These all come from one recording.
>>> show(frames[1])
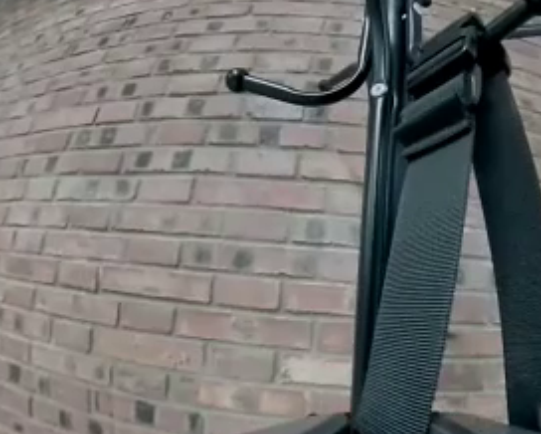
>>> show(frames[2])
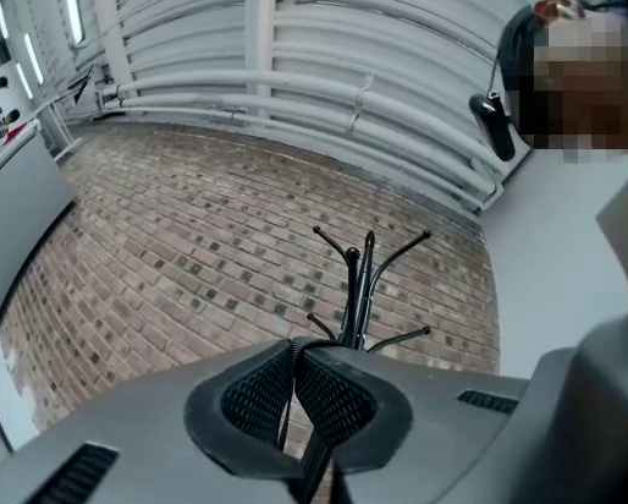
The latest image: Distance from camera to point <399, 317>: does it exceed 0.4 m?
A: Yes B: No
A
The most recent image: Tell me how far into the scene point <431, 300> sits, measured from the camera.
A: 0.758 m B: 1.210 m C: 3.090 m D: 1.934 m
A
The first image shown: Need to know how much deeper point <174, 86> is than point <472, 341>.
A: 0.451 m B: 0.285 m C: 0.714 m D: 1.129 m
B
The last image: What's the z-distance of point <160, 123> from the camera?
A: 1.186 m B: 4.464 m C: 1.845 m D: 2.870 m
A
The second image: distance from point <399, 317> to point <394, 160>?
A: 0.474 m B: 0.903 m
B
